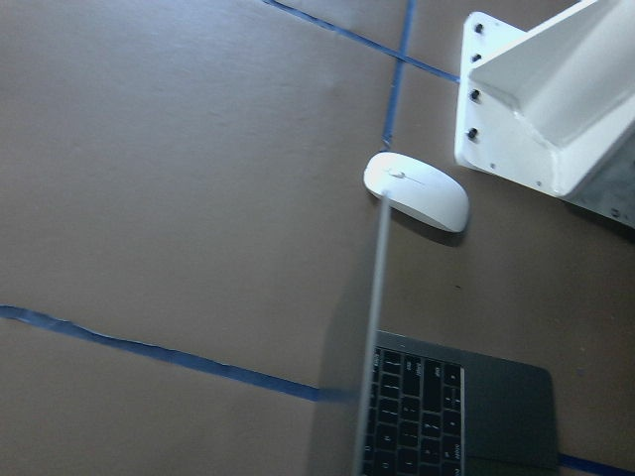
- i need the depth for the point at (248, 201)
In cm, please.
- It's about 41.7 cm away.
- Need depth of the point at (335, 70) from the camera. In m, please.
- That's 0.512 m.
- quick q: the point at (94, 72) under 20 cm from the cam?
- No
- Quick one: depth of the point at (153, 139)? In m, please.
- Its depth is about 0.415 m.
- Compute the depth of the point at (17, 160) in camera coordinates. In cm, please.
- 37.4 cm.
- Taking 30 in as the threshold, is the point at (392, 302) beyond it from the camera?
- No
